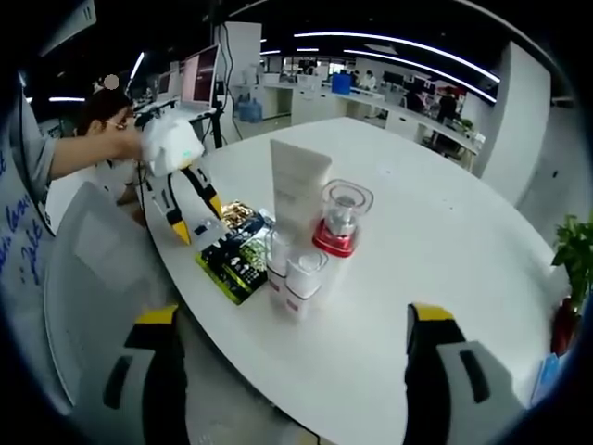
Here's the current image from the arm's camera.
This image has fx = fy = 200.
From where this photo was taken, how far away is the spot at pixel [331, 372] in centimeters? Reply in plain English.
The z-distance from the camera to the spot at pixel [331, 372] is 17.4cm.
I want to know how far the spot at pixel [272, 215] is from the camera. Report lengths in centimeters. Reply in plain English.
Measured from the camera, the spot at pixel [272, 215] is 36.4cm away.
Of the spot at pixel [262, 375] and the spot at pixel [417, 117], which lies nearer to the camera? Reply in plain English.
The spot at pixel [262, 375] and the spot at pixel [417, 117] differ in depth, and the closer of them is the spot at pixel [262, 375].
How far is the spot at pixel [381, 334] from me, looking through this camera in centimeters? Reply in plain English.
The spot at pixel [381, 334] has a depth from the camera of 20.6cm.
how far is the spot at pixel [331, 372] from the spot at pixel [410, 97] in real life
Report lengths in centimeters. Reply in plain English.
The segment joining the spot at pixel [410, 97] and the spot at pixel [331, 372] has a length of 437.4cm.
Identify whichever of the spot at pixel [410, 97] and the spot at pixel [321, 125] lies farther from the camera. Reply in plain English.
As for the spot at pixel [410, 97] and the spot at pixel [321, 125], the farther away is the spot at pixel [410, 97].
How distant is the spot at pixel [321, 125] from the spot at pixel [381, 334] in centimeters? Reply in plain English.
Measured point to point, the spot at pixel [381, 334] and the spot at pixel [321, 125] are 89.3cm apart.
